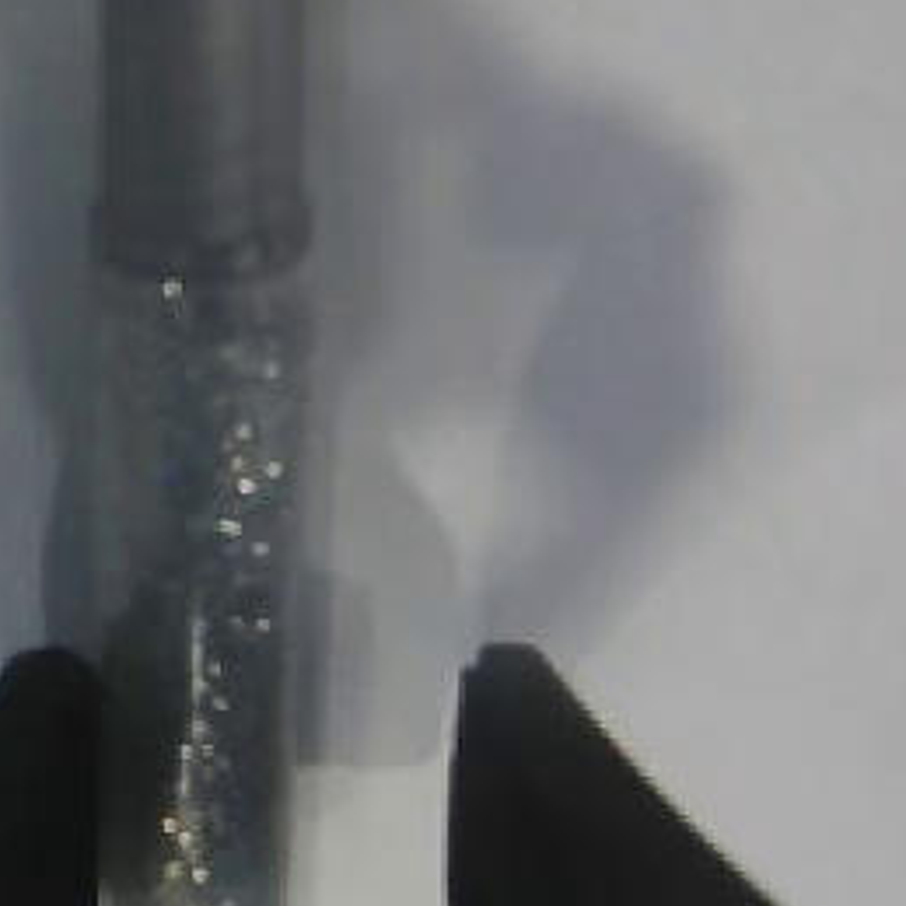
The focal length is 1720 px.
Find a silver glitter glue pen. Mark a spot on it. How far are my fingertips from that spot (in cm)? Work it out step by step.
Where the fingertips would meet: pixel (280, 824), depth ≈ 12.0 cm
Silver glitter glue pen: pixel (201, 411), depth ≈ 10.7 cm
Forward = object depth − fingertip depth = 10.7 − 12.0 = -1.3 cm
Right of the fingertips ≈ -0.5 cm
Down from the fingertips ≈ -2.9 cm
Distance = √(forward² + right² + down²) = √((-1.3)² + (-0.5)² + (-2.9)²) = 3.2 cm
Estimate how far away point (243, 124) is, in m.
0.10
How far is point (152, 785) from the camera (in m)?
0.12
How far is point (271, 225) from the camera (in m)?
0.10
